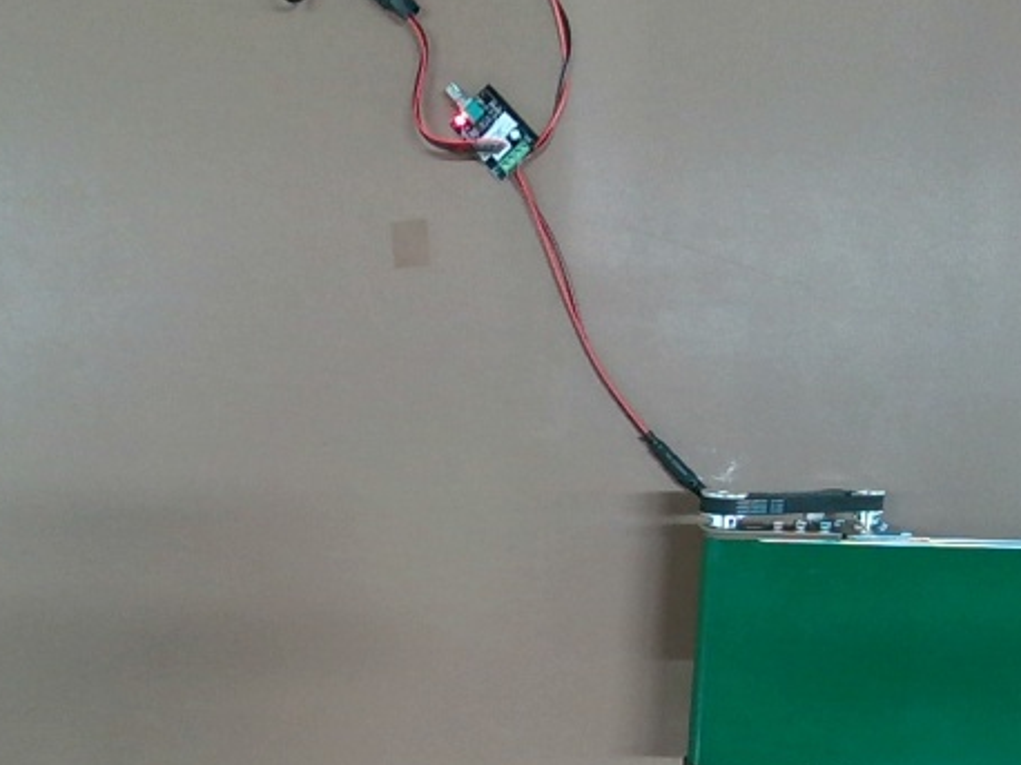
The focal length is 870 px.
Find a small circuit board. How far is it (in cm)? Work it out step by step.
Position in the image: (487, 117)
Opposite edges: (453, 85), (521, 161)
Size in pixels = √((521 − 453)² + (161 − 85)²) = 102 px
Actual size ≈ 6.6 cm
Distance = focal length × actual size ÷ size in pixels = 870 × 6.6 ÷ 102 = 56.3 cm
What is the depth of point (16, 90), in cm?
55.8
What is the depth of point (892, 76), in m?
0.540
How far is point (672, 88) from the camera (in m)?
0.545
